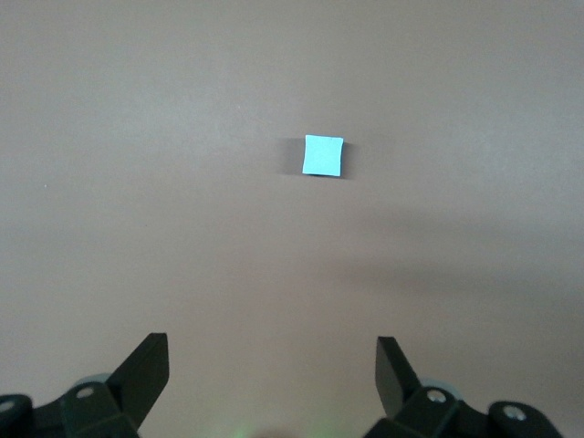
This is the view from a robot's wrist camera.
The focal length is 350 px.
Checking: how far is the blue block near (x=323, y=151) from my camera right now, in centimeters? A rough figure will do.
55 centimeters.

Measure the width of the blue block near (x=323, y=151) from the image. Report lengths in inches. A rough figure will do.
2 inches.

